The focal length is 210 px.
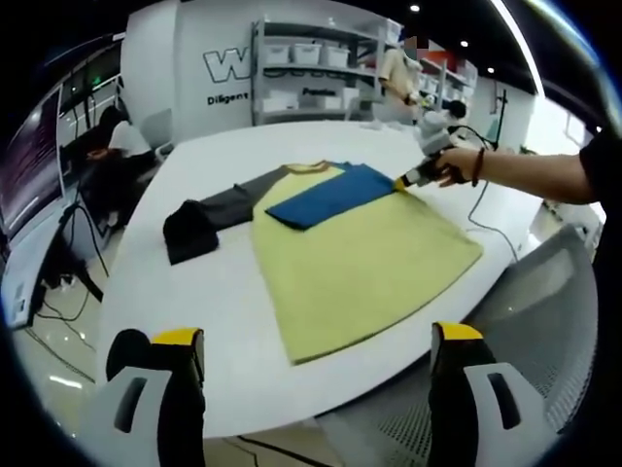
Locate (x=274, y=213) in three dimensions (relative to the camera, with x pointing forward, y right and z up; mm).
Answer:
(345, -69, 33)

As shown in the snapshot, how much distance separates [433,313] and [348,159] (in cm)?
49.8

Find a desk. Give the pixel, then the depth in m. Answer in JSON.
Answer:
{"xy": [175, 292], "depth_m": 0.217}

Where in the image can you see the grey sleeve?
(210, 214)

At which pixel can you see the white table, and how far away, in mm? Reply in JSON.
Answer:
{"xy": [194, 292], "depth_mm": 221}

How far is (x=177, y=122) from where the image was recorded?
1.813 meters

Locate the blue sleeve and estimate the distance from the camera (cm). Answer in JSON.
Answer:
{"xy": [330, 195], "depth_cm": 39.9}

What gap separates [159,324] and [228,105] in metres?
2.702

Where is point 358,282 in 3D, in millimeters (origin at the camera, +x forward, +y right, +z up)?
(246, 53, -61)

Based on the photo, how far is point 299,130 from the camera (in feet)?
2.889

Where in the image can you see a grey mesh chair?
(544, 321)

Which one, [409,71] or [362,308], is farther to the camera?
[409,71]

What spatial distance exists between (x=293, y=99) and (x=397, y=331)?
2.581m

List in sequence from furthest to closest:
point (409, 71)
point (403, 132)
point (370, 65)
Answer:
point (370, 65) → point (409, 71) → point (403, 132)

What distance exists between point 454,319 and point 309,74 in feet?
10.109

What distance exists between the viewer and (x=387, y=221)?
0.344m

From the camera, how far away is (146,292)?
0.208 m

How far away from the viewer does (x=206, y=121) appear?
80.45 inches

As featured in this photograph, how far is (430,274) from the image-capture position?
0.254 meters

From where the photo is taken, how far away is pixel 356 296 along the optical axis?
23.0 cm

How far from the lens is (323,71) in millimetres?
2279

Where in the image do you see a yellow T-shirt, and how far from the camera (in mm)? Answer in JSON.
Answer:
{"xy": [369, 257], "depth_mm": 279}

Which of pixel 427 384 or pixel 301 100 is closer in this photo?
pixel 427 384
